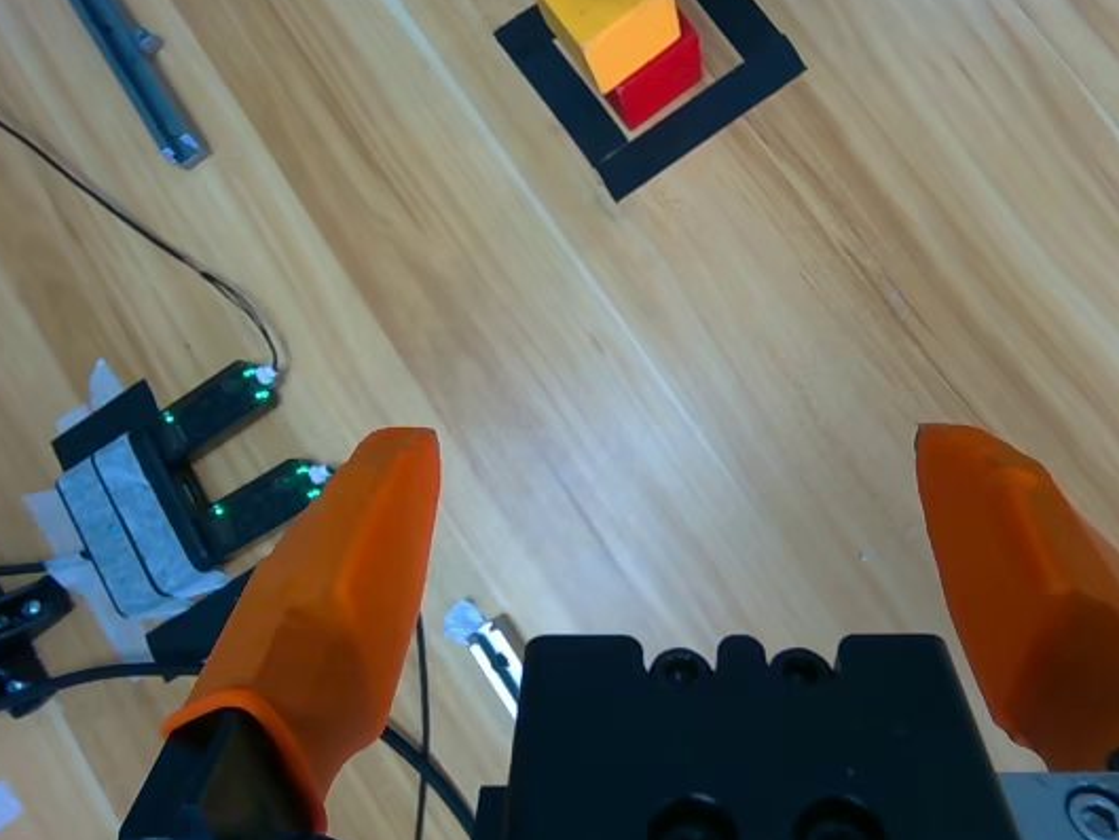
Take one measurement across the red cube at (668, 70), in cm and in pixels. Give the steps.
True span ≈ 4.8 cm
Endpoints: (624, 124), (698, 36)
Span in the image = √((698 - 624)² + (124 - 36)²) = 115 px
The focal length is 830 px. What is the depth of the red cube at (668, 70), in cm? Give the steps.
Distance = focal length · true span / span in the image = 830 · 4.8 / 115 = 34.6 cm
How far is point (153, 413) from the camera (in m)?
0.38
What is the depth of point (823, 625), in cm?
34.2
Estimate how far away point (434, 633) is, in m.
0.36
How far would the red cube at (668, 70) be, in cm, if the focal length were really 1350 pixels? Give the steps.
Distance = focal length · true span / span in the image = 1350 · 4.8 / 115 = 56.3 cm
